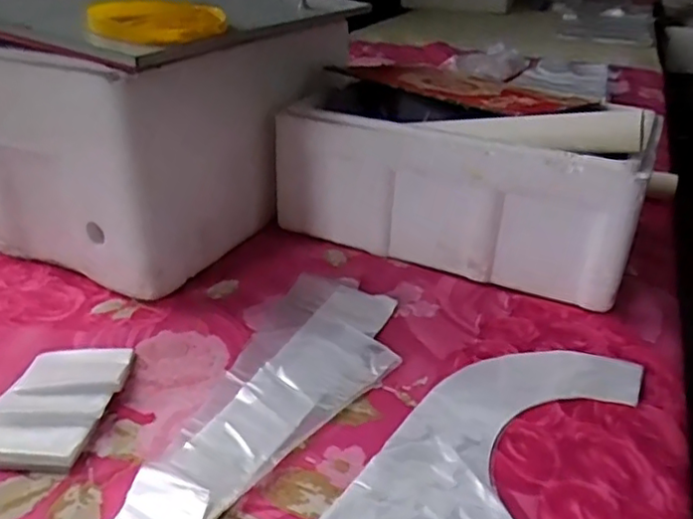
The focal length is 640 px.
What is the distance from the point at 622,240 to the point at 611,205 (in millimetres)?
41

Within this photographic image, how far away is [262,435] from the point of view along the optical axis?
0.481 meters

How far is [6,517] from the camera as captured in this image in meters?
0.415

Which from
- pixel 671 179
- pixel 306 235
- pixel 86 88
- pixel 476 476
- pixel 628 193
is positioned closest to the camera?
pixel 476 476

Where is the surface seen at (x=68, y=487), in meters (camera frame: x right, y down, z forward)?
(-0.194, 0.159, 0.439)

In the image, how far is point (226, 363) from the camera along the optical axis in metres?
0.557

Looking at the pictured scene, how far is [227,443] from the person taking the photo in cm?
47.2

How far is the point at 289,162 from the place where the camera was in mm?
707

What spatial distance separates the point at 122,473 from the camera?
0.450m

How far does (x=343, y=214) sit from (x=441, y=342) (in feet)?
0.647

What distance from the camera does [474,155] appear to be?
2.043 ft

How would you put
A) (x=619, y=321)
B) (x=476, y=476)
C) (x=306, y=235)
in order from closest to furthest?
(x=476, y=476)
(x=619, y=321)
(x=306, y=235)

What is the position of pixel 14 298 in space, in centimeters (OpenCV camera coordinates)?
(-33.3, 3.9, 63.2)

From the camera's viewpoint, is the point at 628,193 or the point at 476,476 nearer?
the point at 476,476

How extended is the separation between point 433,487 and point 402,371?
129 millimetres

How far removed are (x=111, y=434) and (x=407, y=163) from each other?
1.222 feet

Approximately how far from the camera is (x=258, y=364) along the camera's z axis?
556mm

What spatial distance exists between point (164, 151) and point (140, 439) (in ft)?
0.843

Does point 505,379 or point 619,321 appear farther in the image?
point 619,321

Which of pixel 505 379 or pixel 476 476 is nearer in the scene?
pixel 476 476

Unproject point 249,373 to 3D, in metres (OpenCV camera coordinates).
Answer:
(-0.084, 0.098, 0.547)

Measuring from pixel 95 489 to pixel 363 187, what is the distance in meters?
0.393

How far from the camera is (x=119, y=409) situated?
0.507 m
